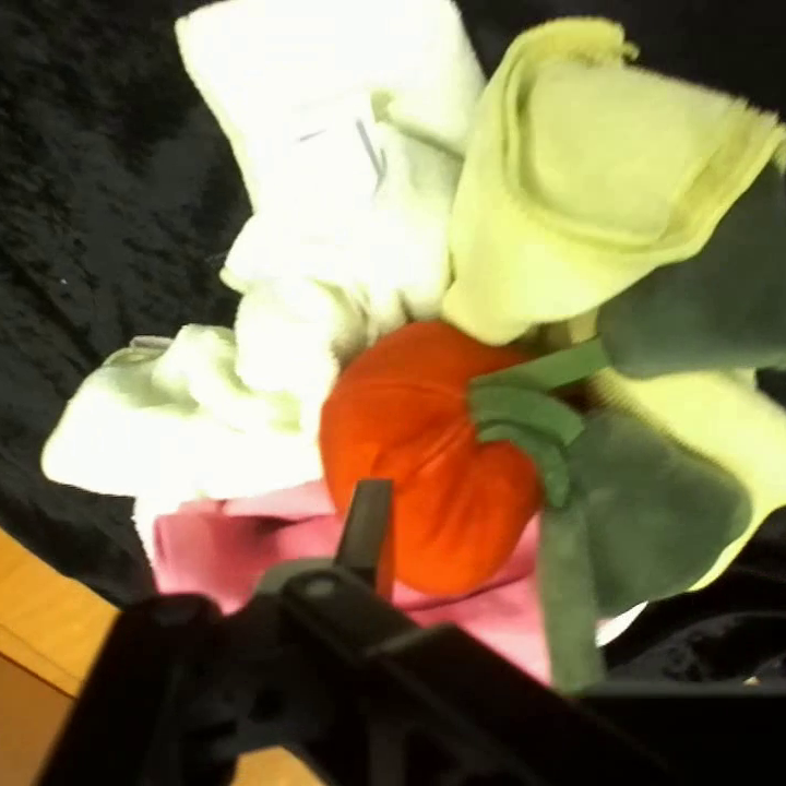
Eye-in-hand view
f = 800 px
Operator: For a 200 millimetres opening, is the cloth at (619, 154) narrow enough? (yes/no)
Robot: Yes.
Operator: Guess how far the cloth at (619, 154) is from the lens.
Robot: 0.213 metres.
